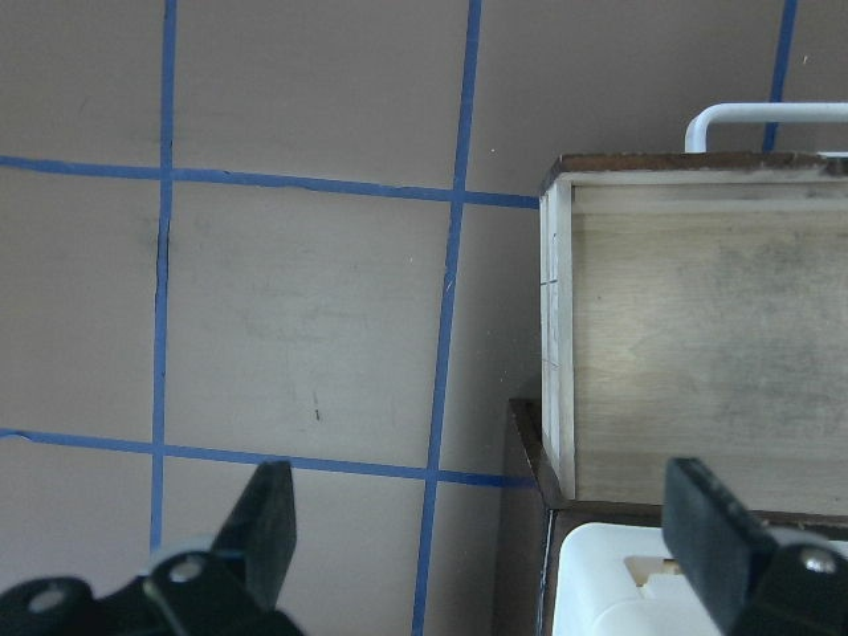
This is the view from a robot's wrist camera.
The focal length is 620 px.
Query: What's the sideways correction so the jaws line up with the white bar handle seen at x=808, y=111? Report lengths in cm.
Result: Looks like 19.8cm right.
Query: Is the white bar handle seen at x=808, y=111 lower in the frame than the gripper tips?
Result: No.
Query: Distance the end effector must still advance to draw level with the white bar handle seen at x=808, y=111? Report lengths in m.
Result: 0.226m ahead.
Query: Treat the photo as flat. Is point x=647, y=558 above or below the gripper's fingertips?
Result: In the photo, point x=647, y=558 is below the gripper's fingertips.
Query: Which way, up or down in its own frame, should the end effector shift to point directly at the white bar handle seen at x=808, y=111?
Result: It's up in the gripper's frame.
